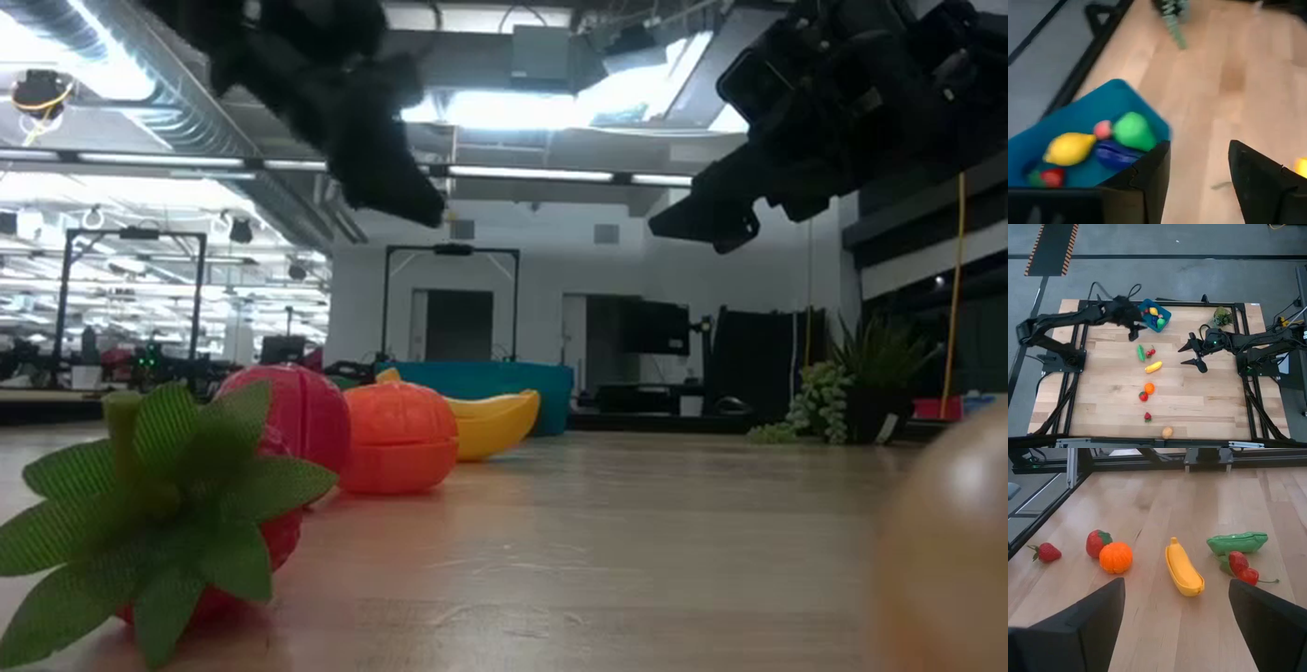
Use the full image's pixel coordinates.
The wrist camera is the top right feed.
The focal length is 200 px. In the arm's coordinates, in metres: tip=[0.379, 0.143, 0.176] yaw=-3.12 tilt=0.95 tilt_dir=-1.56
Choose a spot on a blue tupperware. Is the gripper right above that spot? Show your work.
Blue tupperware: pixel (1075, 120)
Going straight down, the gripper lands at: (1189, 207)
Error right in the picture ≈ -0.159 m
Error up in the picture ≈ 0.102 m
Picture right, in the arm's axes = (cos(yaw), sin(yaw)) = (cos(-3.12), sin(-3.12)) = (-1.000, -0.022)
Picture up, in the arm's axes = (-sin(yaw), cos(yaw)) = (0.022, -1.000)
Move = error right * picture right + error up * picture up = -0.159 * (-1.000, -0.022) + 0.102 * (0.022, -1.000) = (0.161, -0.099) m
New position = tip + move = (0.379, 0.143) + (0.161, -0.099) = (0.540, 0.044) m
Length of the move = sqrt(0.161^2 + (-0.099)^2) = 0.189 m
Lined up (within 0.02 m)? 0.189 >= 0.02, so no
